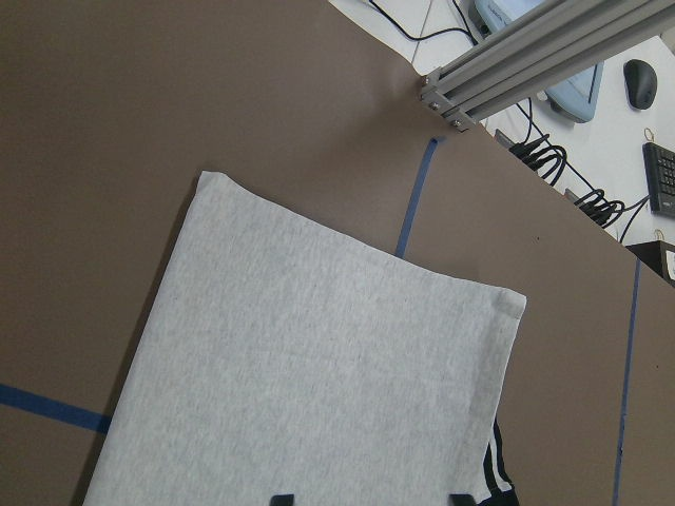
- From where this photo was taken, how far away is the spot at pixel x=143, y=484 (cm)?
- 31.1 centimeters.
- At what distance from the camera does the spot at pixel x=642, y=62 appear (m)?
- The depth is 1.005 meters.
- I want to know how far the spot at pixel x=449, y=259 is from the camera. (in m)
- Maybe 0.497 meters.
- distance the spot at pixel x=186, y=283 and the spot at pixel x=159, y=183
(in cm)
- Somewhere around 7.3 centimeters.
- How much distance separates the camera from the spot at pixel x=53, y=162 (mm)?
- The depth is 314 millimeters.
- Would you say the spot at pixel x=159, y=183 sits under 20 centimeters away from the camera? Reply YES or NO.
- NO
